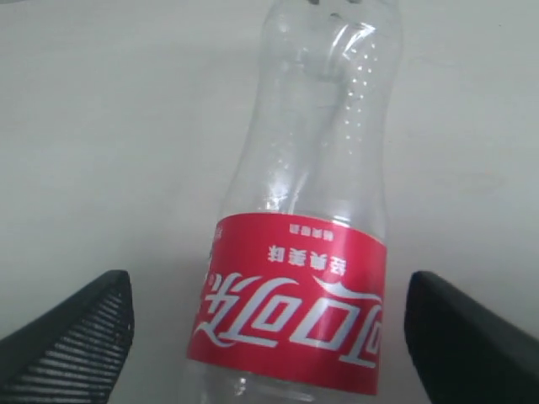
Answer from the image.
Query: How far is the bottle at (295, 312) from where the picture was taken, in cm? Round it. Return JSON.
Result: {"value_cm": 12}
